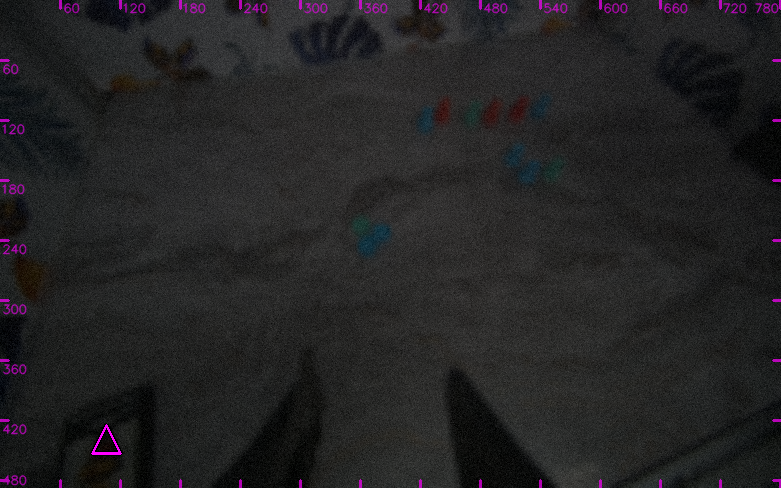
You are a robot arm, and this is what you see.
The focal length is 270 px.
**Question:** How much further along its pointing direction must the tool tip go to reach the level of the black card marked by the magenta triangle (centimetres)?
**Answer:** about 8.0cm

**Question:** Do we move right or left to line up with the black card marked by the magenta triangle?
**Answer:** left

